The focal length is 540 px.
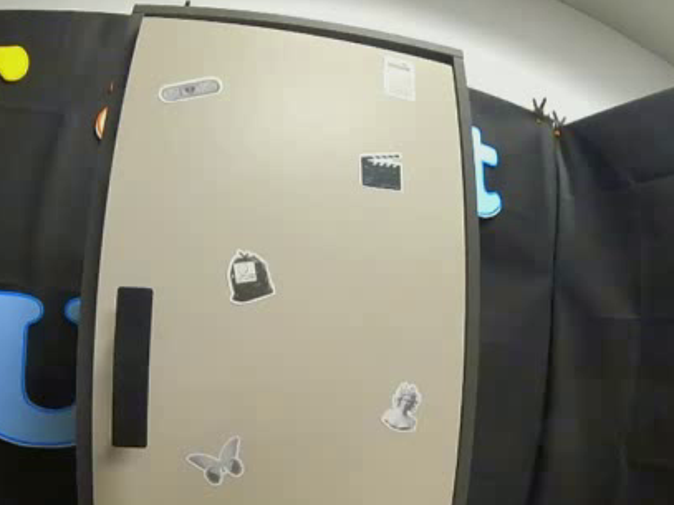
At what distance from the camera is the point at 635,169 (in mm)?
1218

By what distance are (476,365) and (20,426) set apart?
753 mm

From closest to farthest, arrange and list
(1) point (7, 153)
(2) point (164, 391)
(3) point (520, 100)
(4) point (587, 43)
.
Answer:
(2) point (164, 391)
(1) point (7, 153)
(3) point (520, 100)
(4) point (587, 43)

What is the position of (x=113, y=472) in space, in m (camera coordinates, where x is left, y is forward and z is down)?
(0.203, 0.412, 0.224)

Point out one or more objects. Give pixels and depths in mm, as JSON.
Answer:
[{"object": "shut door", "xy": [284, 360], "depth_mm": 480}]

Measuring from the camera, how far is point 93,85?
980 mm

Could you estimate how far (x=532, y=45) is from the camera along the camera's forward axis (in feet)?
5.743

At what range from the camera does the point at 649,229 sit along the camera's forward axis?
1.159 meters

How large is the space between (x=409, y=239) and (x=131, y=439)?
0.346m

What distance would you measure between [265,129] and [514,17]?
1.701 metres

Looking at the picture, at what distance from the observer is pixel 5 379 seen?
761 mm

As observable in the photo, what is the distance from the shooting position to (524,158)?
4.515 ft

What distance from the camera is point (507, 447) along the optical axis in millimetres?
1168

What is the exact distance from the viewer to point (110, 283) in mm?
448

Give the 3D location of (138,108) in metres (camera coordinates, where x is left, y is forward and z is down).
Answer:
(0.193, 0.492, -0.171)

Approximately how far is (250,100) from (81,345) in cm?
32.2

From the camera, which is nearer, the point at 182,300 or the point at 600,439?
the point at 182,300

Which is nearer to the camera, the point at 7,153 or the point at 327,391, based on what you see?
the point at 327,391
